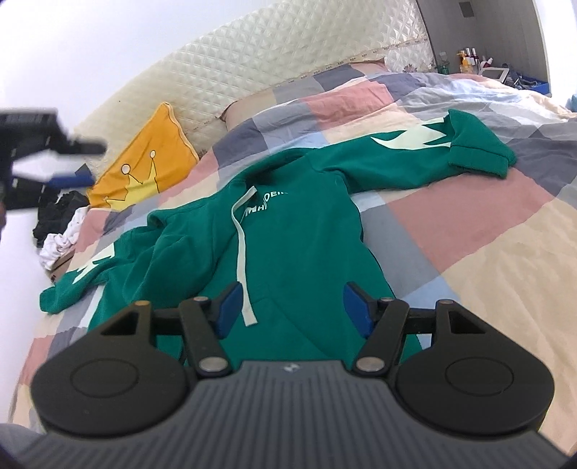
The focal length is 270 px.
the orange crown pillow seen at [144, 162] distance from viewpoint - 36.8 inches
proximity winner the cluttered bedside table seen at [480, 65] vs the white drawstring seen at [242, 249] - the white drawstring
the green hoodie seen at [296, 245] depth estimate - 14.0 inches
Euclidean the white padded headboard seen at [252, 65]–the checked quilt seen at [469, 231] - 38.8 inches
